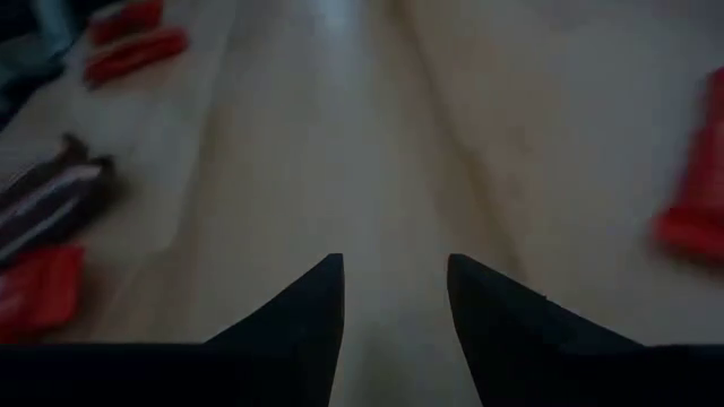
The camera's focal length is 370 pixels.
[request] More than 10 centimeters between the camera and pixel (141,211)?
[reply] Yes.
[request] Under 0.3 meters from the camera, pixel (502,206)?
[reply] Yes.
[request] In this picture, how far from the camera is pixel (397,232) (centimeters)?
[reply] 14.2 centimeters.
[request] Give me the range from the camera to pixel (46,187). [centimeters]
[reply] 18.5 centimeters.
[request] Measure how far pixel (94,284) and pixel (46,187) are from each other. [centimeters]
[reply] 6.3 centimeters.
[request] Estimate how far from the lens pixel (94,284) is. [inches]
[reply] 6.5 inches.
